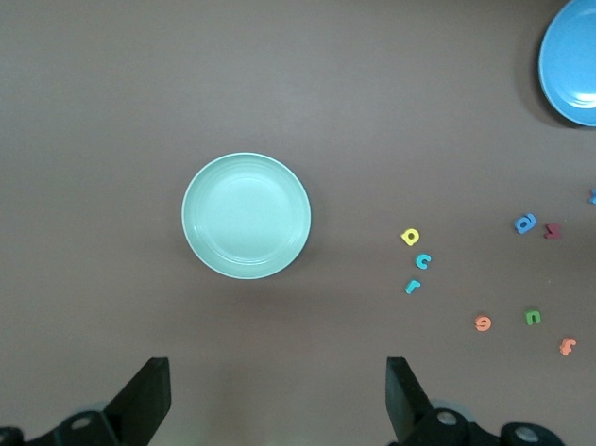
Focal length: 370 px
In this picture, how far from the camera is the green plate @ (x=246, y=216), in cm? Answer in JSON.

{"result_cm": 58.6}

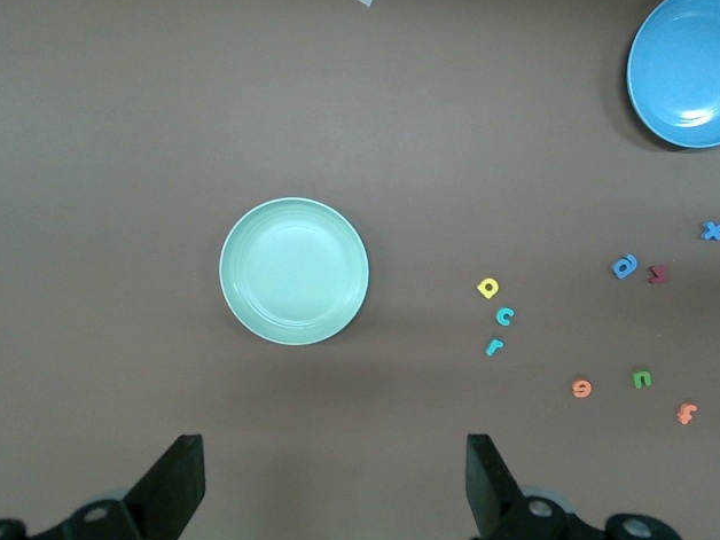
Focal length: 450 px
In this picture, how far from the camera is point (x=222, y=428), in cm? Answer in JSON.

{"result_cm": 64.8}

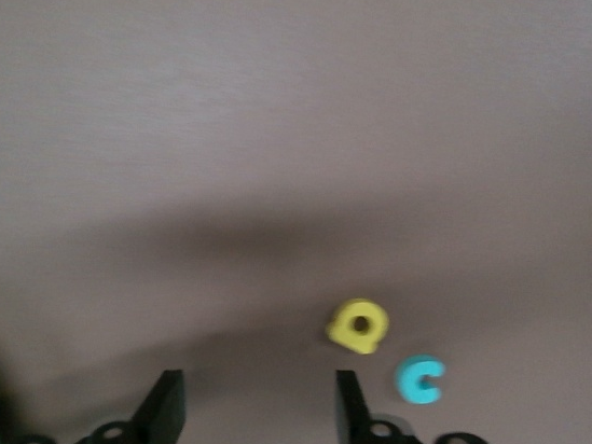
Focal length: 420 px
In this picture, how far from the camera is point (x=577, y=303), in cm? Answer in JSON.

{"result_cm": 23.8}

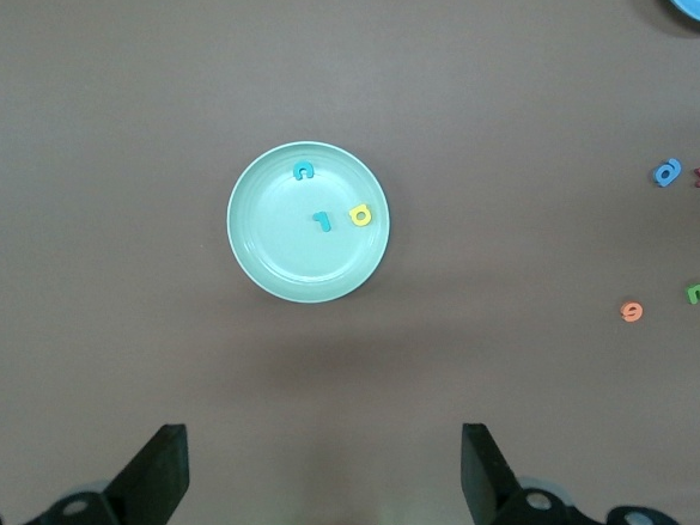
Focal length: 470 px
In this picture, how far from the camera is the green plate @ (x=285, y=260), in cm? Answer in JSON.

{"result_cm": 59.3}

